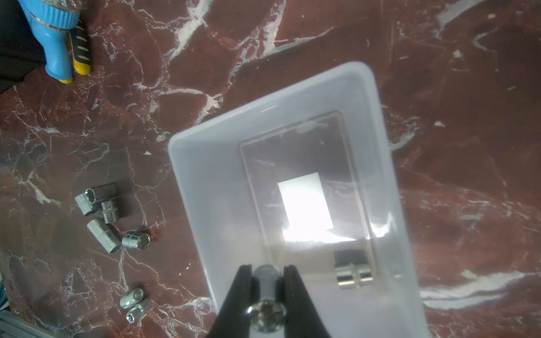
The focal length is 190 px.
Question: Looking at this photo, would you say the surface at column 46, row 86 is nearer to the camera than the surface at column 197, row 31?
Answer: Nope.

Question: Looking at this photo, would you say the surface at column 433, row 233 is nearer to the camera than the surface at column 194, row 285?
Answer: Yep.

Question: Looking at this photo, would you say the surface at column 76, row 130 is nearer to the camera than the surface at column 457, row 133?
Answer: Nope.

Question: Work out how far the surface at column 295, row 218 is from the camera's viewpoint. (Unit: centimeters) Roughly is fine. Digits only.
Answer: 17

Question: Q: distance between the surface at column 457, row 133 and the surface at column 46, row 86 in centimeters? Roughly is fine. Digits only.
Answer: 45

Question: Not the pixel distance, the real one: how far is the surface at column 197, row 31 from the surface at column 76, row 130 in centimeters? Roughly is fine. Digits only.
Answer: 22

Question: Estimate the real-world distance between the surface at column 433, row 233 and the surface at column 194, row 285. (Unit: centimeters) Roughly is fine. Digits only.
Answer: 24

